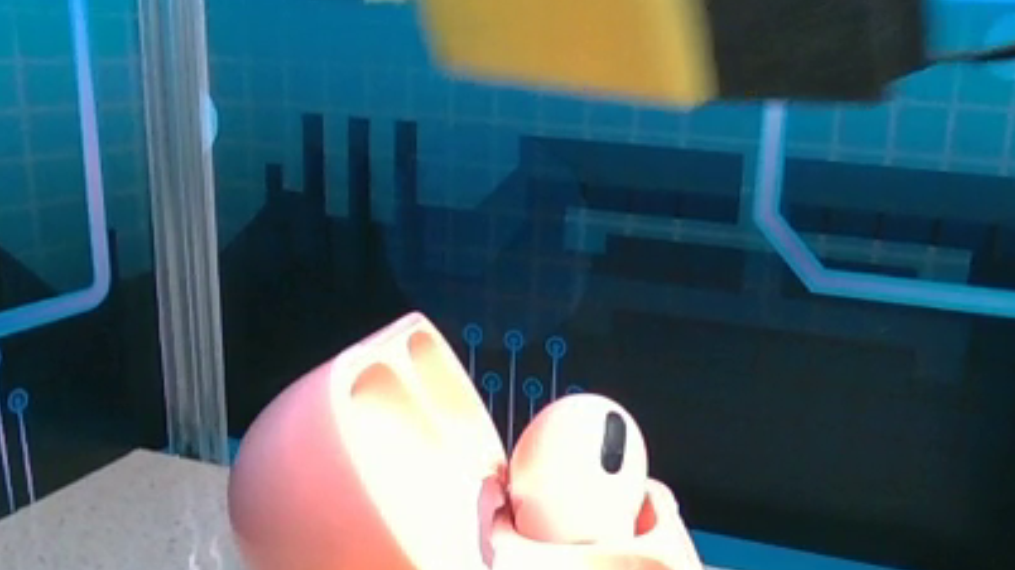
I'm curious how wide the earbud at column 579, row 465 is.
14 mm
